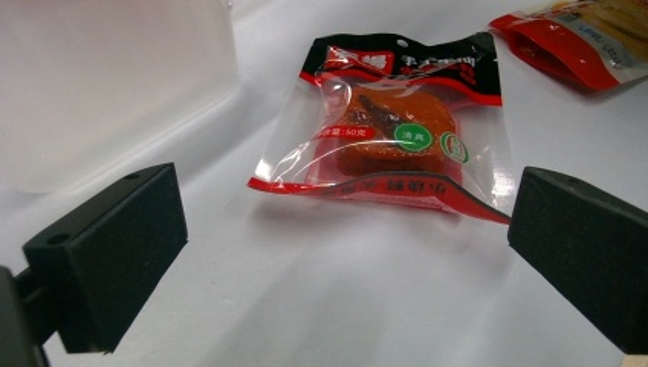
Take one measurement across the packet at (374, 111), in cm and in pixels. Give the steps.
Real span ≈ 12.6 cm
Edge pixels: (289, 101), (503, 128)
Apparent span = sqrt((503 - 289)^2 + (128 - 101)^2) = 216 px
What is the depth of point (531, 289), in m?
0.135
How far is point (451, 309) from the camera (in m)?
0.131
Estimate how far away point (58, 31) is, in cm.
12.3
